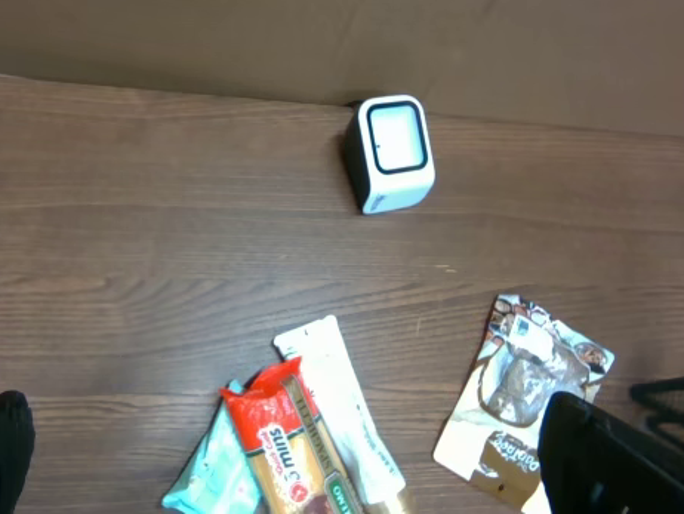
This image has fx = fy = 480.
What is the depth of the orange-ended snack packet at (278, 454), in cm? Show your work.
Physical size ≈ 8.0 cm
Endpoints: (251, 466), (327, 434)
Apparent size = √((327 − 251)² + (466 − 434)²) = 82 px
Distance from the camera = focal length × physical size ÷ apparent size = 480 × 8.0 ÷ 82 = 46.8 cm
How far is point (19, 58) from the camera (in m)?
0.577
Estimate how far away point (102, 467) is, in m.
0.462
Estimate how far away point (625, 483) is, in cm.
7.3
